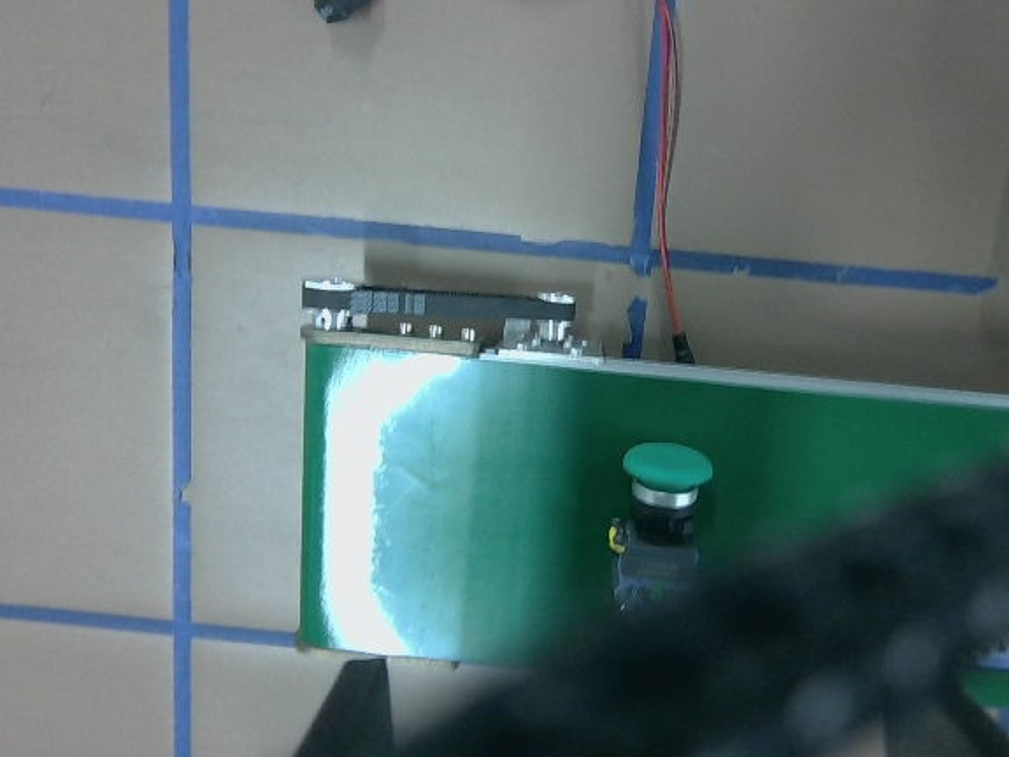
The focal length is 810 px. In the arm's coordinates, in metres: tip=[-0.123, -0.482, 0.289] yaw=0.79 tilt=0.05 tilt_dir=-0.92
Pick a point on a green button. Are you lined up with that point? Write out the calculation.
Green button: pixel (669, 468)
Going straight down, the gripper lands at: (625, 640)
Gap right in the picture ~ 0.029 m
Gap up in the picture ~ -0.014 m, after correcting for the viewing angle (in raw pixels, the point is above the landing spot)
Picture right, in the arm's axes = (cos(yaw), sin(yaw)) = (cos(0.79), sin(0.79)) = (0.704, 0.710)
Picture up, in the arm's axes = (-sin(yaw), cos(yaw)) = (-0.710, 0.704)
Move = gap right * picture right + gap up * picture up = 0.029 * (0.704, 0.710) + (-0.014) * (-0.710, 0.704) = (0.030, 0.011) m
Goal = tip + move = (-0.123, -0.482) + (0.030, 0.011) = (-0.093, -0.471) m
Length of the move = sqrt(0.030**2 + 0.011**2) = 0.032 m
Lined up (within 0.02 m)? 0.032 >= 0.02, so no
